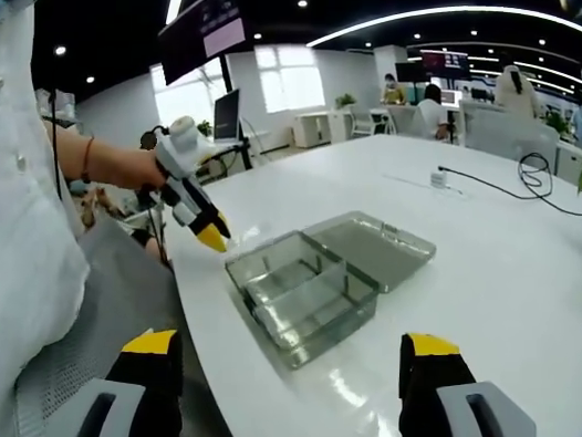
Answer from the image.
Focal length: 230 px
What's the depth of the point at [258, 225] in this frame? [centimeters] 48 centimeters.
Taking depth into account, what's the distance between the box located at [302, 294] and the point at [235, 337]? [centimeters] 10 centimeters.
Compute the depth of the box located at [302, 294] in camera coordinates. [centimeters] 24 centimeters.
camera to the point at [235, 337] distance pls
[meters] 0.24 meters.
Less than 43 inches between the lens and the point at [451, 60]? No.
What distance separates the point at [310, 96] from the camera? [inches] 203 inches.
